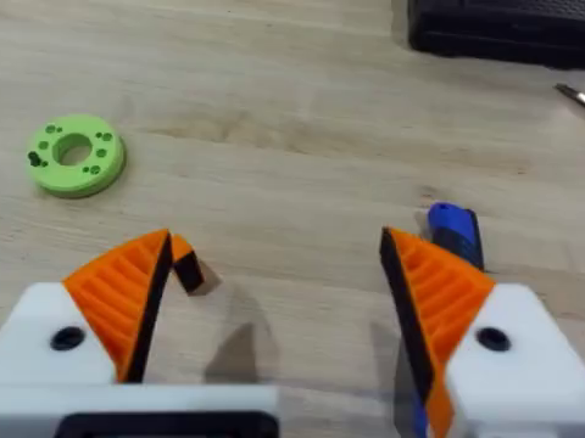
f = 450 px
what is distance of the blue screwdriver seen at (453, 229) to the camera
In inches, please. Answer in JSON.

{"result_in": 15.9}

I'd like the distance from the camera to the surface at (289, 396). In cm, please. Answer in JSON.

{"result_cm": 36.7}

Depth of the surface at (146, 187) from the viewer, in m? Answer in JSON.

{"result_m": 0.434}

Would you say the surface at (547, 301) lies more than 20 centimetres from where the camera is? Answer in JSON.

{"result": true}

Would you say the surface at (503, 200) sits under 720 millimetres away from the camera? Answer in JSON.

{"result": true}

